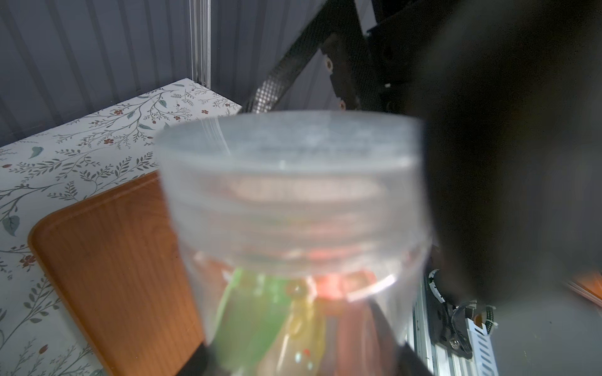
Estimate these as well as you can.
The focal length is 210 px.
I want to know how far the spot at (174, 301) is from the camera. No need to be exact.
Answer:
approx. 27 cm
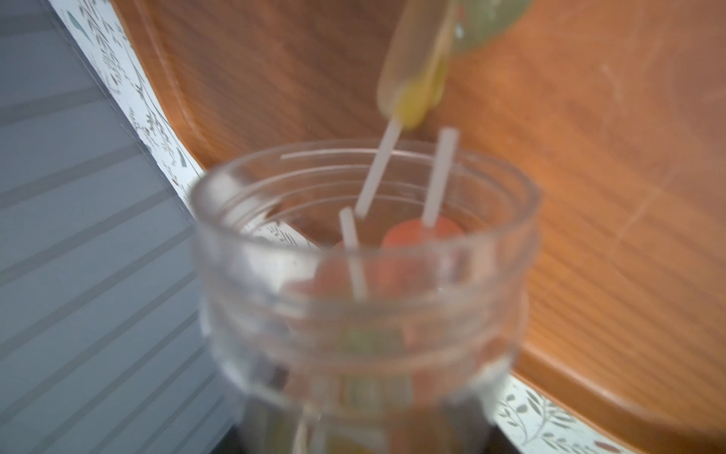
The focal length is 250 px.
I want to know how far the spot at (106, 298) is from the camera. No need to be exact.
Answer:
approx. 31 cm
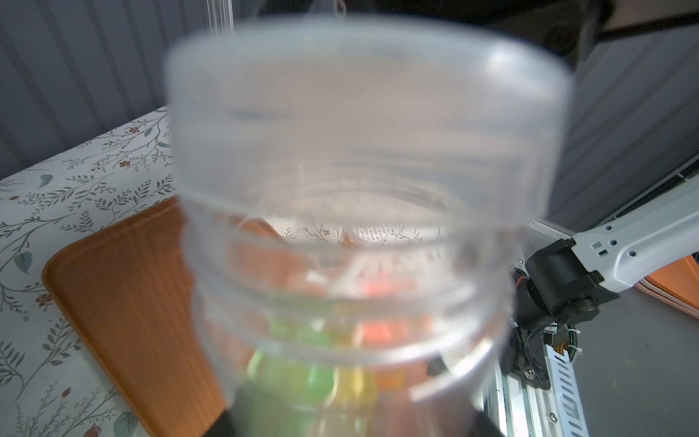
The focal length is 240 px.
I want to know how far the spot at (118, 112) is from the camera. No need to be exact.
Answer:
approx. 46 cm
